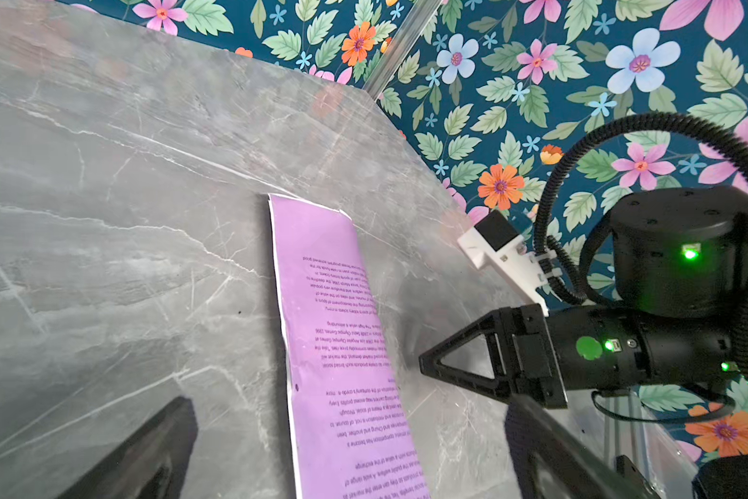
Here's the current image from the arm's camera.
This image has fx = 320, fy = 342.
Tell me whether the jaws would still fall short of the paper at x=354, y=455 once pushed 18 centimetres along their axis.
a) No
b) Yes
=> a) No
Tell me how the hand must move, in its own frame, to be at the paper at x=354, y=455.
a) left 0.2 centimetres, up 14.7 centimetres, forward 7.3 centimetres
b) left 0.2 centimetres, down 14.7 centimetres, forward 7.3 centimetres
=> b) left 0.2 centimetres, down 14.7 centimetres, forward 7.3 centimetres
